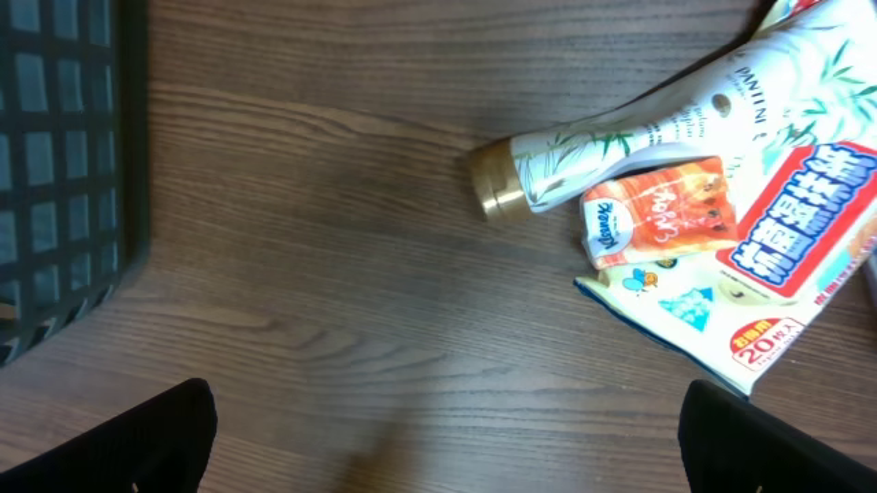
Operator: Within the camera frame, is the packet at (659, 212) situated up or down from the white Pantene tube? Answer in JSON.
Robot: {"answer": "down"}
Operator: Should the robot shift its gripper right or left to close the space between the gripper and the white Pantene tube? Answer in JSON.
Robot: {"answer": "right"}
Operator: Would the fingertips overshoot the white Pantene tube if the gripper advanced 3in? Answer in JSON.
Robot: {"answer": false}
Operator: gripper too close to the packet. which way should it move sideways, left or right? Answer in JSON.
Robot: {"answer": "left"}
